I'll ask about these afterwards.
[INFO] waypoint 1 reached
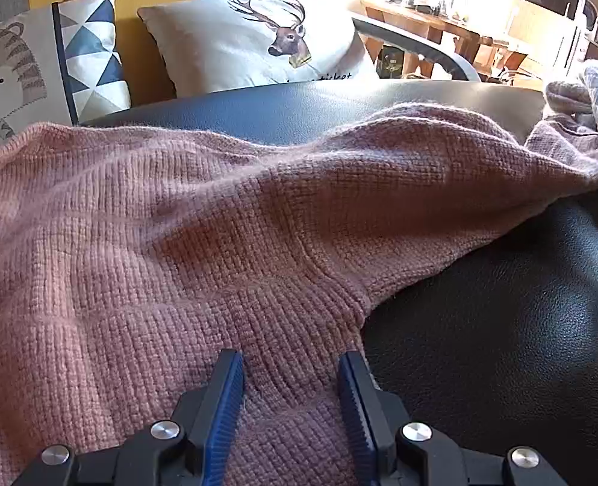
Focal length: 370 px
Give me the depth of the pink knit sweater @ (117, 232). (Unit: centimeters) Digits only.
15.5
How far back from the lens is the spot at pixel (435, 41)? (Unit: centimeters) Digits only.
110.5
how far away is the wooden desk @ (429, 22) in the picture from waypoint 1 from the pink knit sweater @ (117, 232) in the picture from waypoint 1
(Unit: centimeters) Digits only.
125.9
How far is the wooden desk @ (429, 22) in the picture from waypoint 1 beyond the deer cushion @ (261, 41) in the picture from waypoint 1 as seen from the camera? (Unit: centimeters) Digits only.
37.2
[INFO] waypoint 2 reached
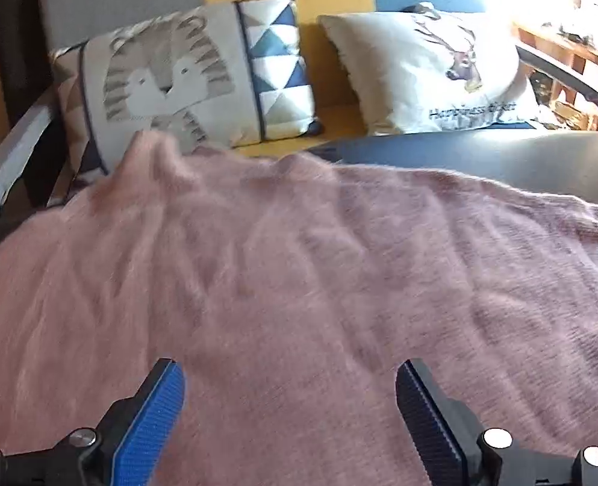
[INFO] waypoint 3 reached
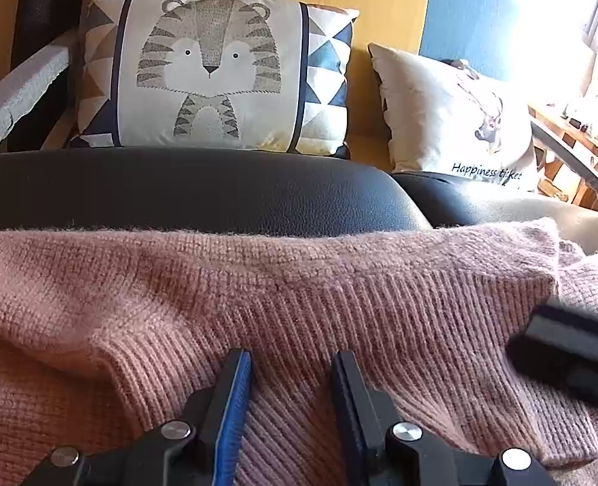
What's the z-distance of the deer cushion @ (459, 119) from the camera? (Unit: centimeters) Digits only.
69.8
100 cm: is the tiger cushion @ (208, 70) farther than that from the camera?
No.
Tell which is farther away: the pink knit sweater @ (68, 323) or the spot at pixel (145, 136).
spot at pixel (145, 136)
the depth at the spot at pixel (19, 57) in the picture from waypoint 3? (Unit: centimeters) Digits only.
57.2
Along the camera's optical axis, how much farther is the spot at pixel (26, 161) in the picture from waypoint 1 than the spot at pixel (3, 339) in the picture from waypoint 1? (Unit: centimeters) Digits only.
7.5
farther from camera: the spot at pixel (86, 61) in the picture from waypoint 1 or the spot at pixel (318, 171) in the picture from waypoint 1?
spot at pixel (86, 61) in the picture from waypoint 1
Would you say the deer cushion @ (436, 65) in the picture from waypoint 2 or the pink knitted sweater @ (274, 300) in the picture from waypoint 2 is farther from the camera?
deer cushion
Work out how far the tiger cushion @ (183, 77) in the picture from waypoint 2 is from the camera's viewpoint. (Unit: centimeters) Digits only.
62.4
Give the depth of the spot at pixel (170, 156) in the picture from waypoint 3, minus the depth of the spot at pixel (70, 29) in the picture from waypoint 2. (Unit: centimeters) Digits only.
-34.1
